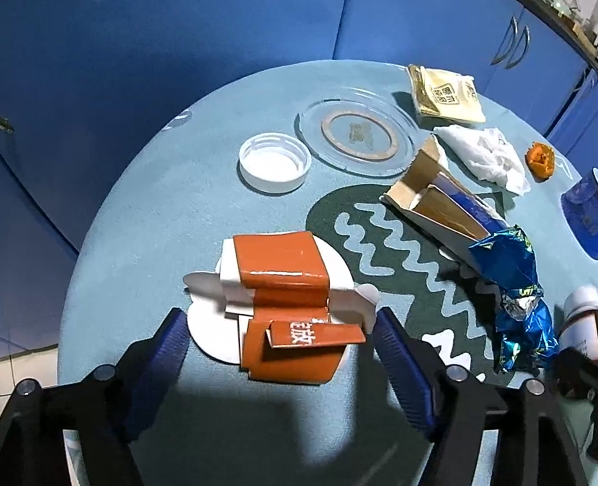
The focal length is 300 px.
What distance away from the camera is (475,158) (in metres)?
0.186

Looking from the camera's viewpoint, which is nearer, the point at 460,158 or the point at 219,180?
the point at 219,180

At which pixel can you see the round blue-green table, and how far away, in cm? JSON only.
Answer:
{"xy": [195, 200], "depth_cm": 15.2}

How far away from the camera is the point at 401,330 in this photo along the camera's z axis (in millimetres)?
98

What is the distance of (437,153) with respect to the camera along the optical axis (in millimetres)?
149

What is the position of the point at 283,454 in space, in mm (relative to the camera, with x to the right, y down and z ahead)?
(-5, 83, 96)

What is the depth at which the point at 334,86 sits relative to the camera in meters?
0.234

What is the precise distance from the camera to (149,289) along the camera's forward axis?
12.3 cm

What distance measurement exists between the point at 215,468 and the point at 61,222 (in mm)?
350

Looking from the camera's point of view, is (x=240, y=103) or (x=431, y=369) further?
(x=240, y=103)

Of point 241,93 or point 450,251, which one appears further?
point 241,93

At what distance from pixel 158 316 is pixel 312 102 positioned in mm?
185

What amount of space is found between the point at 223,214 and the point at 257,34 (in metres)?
0.190

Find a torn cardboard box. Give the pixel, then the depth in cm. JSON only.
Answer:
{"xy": [441, 205], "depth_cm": 14.7}

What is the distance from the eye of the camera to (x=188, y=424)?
9.6 centimetres

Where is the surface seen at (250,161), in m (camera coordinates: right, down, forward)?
(-0.027, -0.046, 0.161)

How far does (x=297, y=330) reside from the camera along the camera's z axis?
0.106m

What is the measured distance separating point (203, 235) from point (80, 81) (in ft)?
0.632

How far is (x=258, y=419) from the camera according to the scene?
4.02 inches
